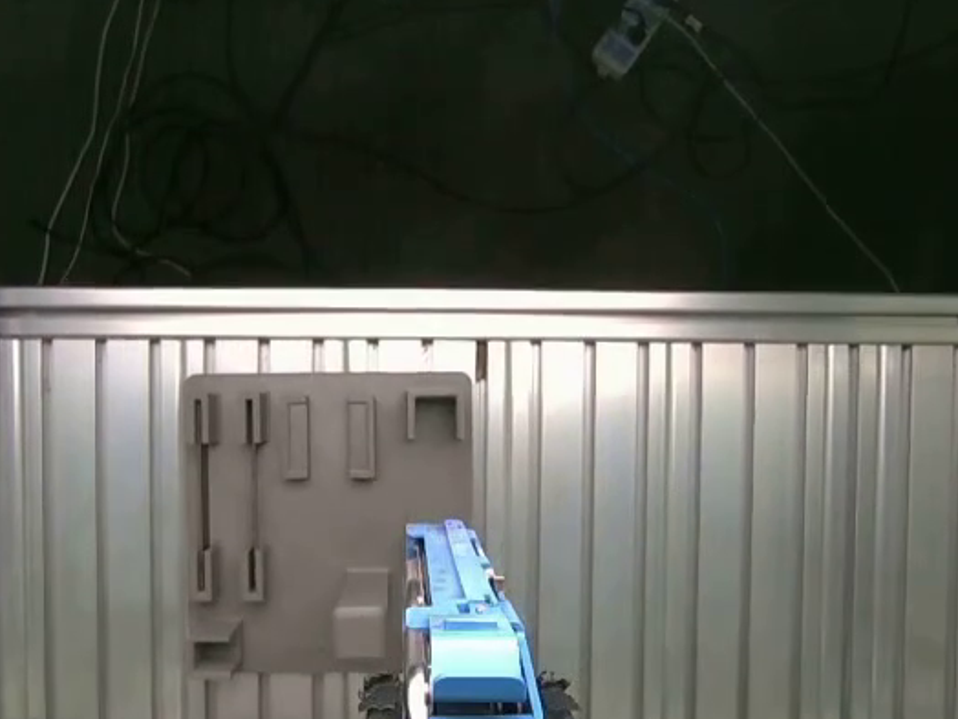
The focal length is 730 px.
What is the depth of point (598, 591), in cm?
53.3
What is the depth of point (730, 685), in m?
0.536
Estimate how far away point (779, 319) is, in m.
0.530
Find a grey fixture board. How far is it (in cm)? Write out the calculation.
Position in the image: (313, 469)
Endpoints: (325, 374), (332, 671)
Span in the image = sqrt((332 - 325)^2 + (671 - 374)^2) = 297 px
Actual span: about 21.5 cm
Depth = focal length * actual span / span in the image = 730 * 21.5 / 297 = 52.8 cm
